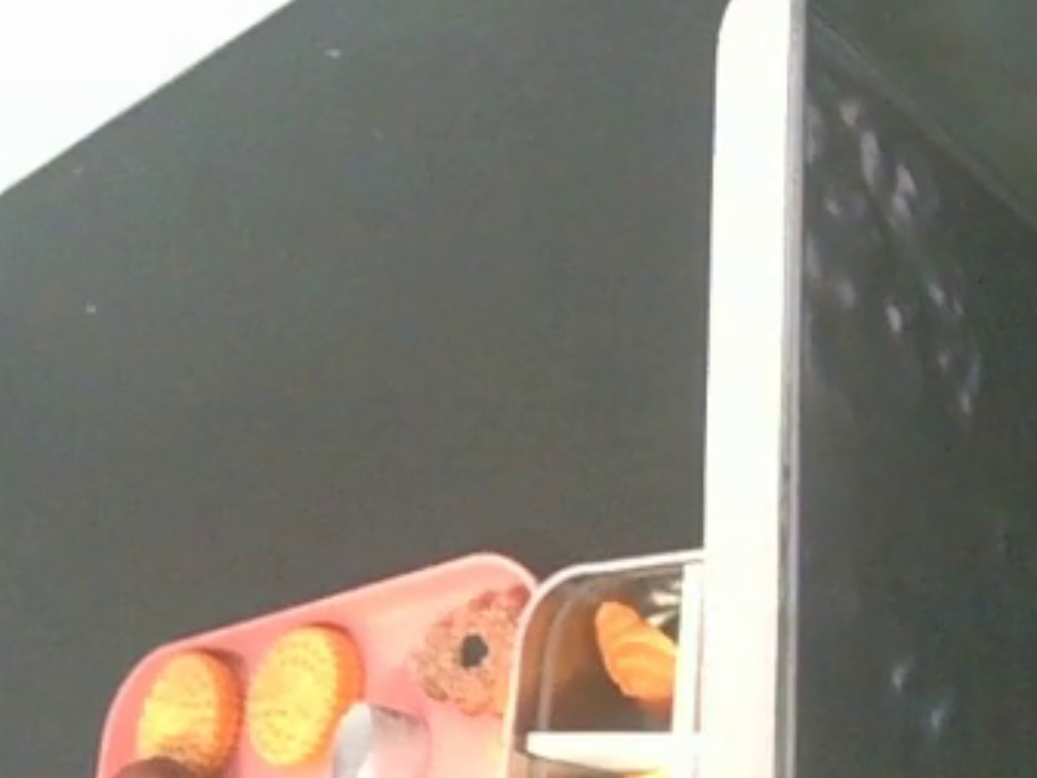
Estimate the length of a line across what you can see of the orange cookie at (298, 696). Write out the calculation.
Actual size ≈ 5.0 cm
Edges: (260, 753), (342, 634)
Size in the image = √((342 - 260)² + (753 - 634)²) = 145 px
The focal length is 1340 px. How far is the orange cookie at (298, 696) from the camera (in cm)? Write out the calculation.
Depth = focal length · actual size / size in the image = 1340 · 5.0 / 145 = 46.2 cm
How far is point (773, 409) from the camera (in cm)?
10.6
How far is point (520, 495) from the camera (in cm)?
43.4
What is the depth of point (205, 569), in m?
0.518
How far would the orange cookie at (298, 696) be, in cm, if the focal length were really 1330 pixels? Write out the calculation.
Depth = focal length · actual size / size in the image = 1330 · 5.0 / 145 = 45.9 cm
